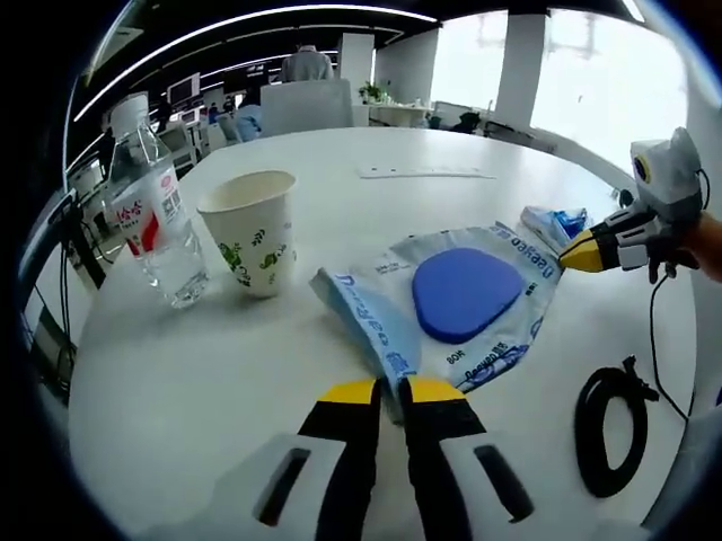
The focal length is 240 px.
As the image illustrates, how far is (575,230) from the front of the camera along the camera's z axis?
267mm

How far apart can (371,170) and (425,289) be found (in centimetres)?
29.3

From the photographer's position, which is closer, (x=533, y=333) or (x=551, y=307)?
(x=533, y=333)

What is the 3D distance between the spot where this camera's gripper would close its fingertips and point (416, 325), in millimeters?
45

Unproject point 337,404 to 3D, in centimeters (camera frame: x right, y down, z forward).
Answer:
(-1.8, 5.1, 8.5)

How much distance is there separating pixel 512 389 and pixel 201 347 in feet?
0.72

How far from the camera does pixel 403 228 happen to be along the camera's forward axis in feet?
0.83

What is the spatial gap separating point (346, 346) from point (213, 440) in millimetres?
109

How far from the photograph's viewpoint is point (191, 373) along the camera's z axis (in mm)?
116

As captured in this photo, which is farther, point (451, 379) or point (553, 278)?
point (553, 278)

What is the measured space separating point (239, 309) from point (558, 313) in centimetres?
27.4

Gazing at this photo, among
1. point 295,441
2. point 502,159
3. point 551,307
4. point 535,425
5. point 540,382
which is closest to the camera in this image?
point 295,441

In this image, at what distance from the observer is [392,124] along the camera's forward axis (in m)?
3.60

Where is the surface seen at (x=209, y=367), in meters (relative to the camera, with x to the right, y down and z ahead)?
(-0.119, 0.061, 0.123)

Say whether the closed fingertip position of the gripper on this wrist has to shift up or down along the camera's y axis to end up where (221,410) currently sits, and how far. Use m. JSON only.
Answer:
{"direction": "down", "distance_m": 0.031}

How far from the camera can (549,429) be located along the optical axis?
0.337ft

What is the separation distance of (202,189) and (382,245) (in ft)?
1.30

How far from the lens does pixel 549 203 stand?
15.06 inches

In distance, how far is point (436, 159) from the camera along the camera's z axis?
18.98 inches

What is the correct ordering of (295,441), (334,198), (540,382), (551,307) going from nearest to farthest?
(295,441), (540,382), (551,307), (334,198)

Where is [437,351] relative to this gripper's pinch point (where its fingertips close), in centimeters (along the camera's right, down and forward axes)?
(3.7, -0.4, 2.1)

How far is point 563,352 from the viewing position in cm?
14.6

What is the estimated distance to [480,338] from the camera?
0.498ft

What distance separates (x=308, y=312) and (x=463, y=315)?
109 mm

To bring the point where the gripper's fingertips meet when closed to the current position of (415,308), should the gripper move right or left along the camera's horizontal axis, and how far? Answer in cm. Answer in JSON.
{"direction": "right", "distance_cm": 2.5}

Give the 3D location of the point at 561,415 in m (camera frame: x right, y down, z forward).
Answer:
(0.122, 0.094, 0.109)
